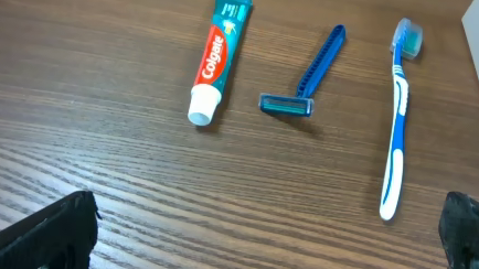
If the blue toothbrush at 397,120 and the toothpaste tube at 216,57 swapped places, which way would the blue toothbrush at 397,120 have to move across the image, right or left?
=> Left
If a cursor that belongs on the blue toothbrush at 397,120 sat on the blue razor at 309,82 instead, which way would it be off, right or left?
=> Left
After a horizontal flip of this photo, the gripper would be on which side of the toothpaste tube at 216,57: right or left?
=> Left
